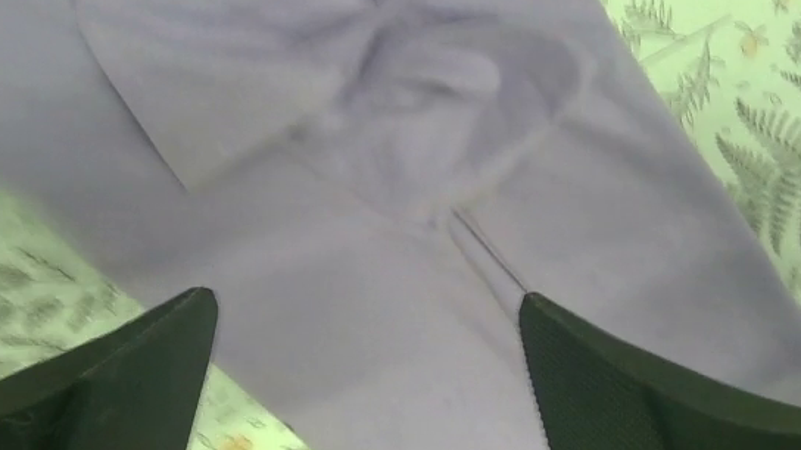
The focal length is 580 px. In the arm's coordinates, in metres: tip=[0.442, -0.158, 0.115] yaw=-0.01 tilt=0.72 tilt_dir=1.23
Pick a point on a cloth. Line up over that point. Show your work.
Cloth: at (323, 224)
Spot straight below the gripper: (299, 227)
Error right in the picture: about 0.010 m
Error up in the picture: about 0.001 m
Picture right, in the arm's axes = (cos(yaw), sin(yaw)) = (cos(-0.01), sin(-0.01)) = (1.000, -0.010)
Picture up, in the arm's axes = (-sin(yaw), cos(yaw)) = (0.010, 1.000)
Move = error right * picture right + error up * picture up = 0.010 * (1.000, -0.010) + 0.001 * (0.010, 1.000) = (0.010, 0.001) m
Target = tip + move = (0.442, -0.158) + (0.010, 0.001) = (0.452, -0.157) m
Length of the move = sqrt(0.010^2 + 0.001^2) = 0.010 m
Lined up already (within 0.02 m)? 0.010 < 0.02, so yes
